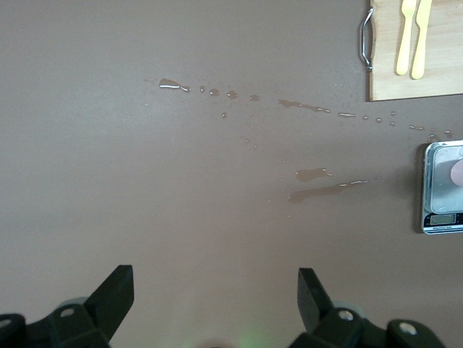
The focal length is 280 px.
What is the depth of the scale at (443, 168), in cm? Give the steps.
Real size ≈ 20.2 cm
Edges: (442, 142), (442, 233)
Size in the image = 233 − 142 = 91 px
Distance from the camera = focal length × real size ÷ size in the image = 280 × 20.2 ÷ 91 = 62.2 cm
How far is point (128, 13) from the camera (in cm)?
54.6
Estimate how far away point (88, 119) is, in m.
0.59
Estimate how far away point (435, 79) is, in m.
0.56
